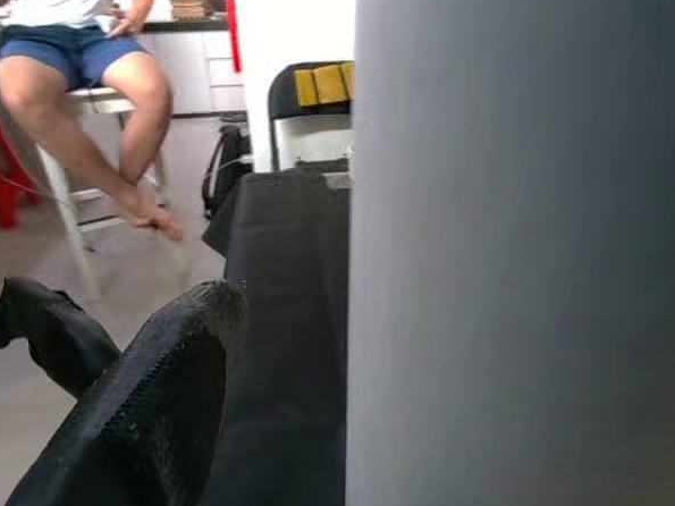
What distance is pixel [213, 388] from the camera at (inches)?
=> 3.1
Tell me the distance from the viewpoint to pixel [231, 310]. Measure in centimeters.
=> 9.4
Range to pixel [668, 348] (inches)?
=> 1.9
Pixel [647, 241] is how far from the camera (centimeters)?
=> 4.6
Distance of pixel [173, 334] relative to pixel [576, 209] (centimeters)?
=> 6.0
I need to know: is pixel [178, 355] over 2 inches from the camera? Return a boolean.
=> True
